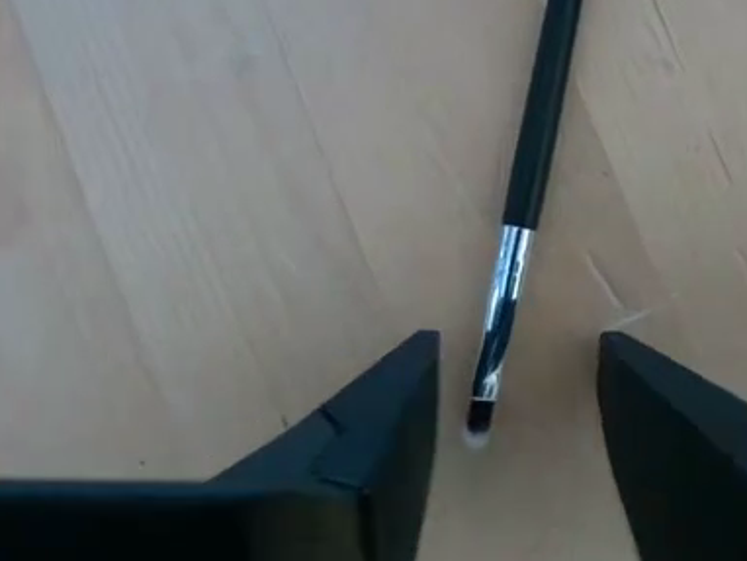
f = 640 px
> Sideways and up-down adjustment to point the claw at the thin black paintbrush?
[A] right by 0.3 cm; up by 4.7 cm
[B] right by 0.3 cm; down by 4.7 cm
[A]
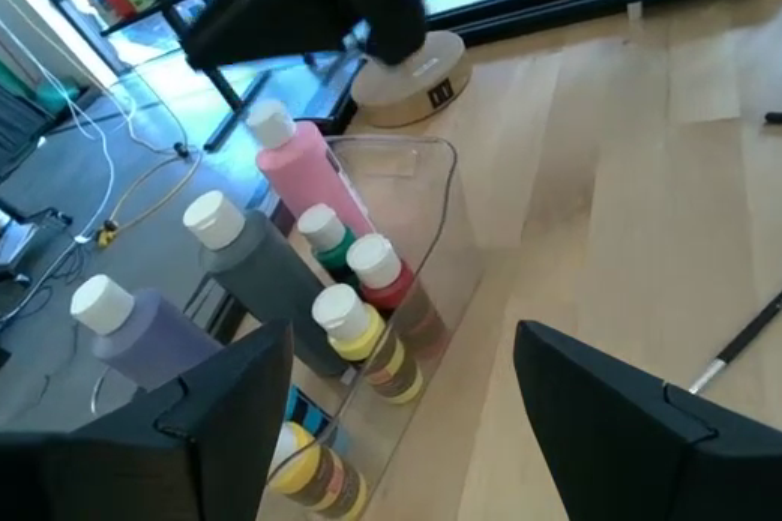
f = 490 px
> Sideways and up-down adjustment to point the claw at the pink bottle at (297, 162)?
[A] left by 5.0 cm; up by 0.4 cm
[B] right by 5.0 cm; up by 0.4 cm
[A]
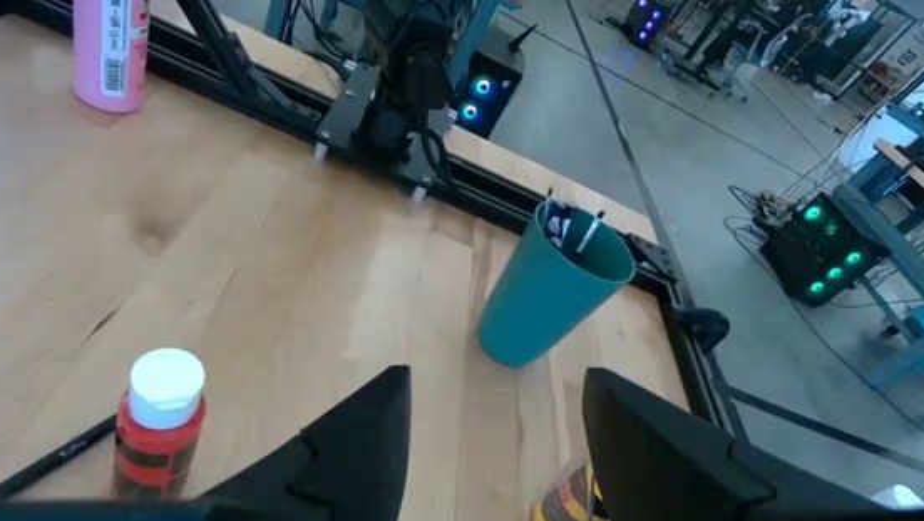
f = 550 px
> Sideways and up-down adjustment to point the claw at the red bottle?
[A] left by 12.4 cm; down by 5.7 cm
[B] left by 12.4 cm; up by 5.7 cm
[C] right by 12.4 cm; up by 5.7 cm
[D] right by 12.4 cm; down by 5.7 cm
[A]
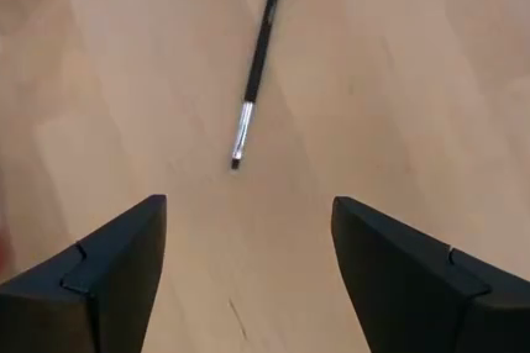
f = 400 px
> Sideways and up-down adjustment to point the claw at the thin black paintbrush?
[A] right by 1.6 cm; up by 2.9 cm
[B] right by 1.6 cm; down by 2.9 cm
[A]
